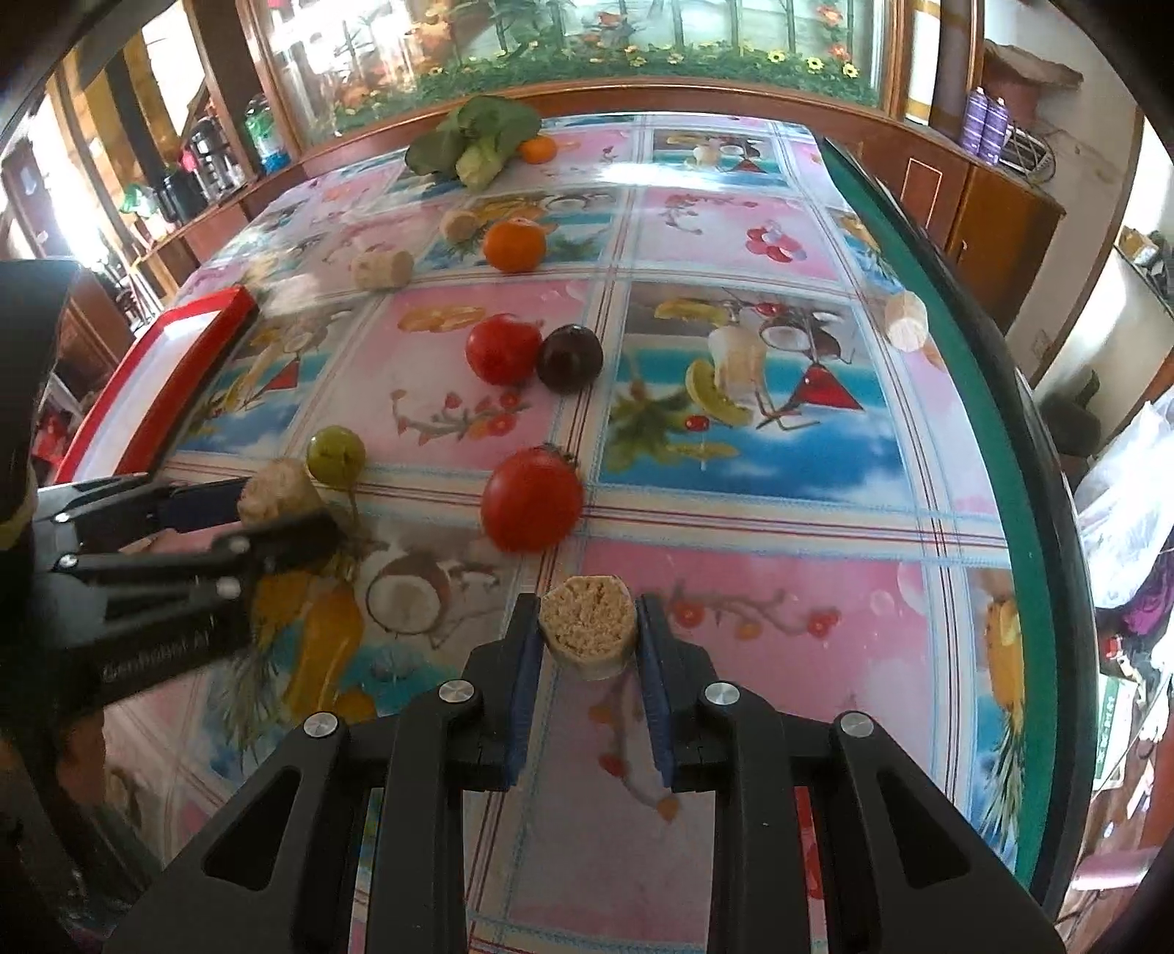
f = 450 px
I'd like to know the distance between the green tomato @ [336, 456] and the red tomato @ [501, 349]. 7.8 cm
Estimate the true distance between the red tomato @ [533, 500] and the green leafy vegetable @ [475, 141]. ~36.5 cm
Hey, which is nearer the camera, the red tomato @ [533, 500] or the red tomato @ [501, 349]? The closer one is the red tomato @ [533, 500].
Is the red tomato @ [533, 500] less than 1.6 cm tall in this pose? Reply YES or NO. NO
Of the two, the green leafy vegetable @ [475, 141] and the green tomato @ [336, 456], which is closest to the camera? The nearer one is the green tomato.
